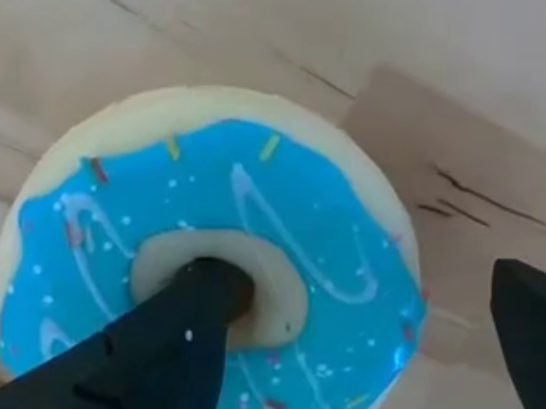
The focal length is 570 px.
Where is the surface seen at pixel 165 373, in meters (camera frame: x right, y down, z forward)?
(-0.013, 0.021, 0.073)

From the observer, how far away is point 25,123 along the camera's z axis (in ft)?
0.403

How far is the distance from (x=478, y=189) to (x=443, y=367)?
0.045 metres

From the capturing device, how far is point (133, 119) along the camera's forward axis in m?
0.093

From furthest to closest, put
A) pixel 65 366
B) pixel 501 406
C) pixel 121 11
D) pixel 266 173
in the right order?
pixel 501 406 > pixel 121 11 > pixel 266 173 > pixel 65 366

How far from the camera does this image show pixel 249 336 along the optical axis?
102mm

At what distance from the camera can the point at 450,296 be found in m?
0.132

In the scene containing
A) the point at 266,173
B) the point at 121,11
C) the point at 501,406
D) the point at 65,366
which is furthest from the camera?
the point at 501,406

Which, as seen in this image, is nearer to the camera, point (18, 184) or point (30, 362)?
point (30, 362)

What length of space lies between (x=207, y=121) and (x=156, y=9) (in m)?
0.038

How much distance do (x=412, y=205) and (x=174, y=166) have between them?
57mm

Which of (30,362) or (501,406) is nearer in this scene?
(30,362)

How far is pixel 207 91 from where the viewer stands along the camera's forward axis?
0.308 ft

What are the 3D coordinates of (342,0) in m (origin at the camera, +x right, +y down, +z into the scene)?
(0.014, -0.041, 0.113)

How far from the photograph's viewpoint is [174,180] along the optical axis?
3.67 inches

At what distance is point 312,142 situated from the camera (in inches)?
3.65

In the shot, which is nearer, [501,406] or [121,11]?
[121,11]

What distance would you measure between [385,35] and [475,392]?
0.291 feet

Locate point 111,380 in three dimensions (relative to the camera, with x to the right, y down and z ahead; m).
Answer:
(-0.018, 0.019, 0.065)

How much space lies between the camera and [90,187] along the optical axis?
0.309ft

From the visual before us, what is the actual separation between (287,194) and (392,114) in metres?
0.039

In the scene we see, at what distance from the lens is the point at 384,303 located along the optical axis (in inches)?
3.84

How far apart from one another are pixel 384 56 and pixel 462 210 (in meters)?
0.039
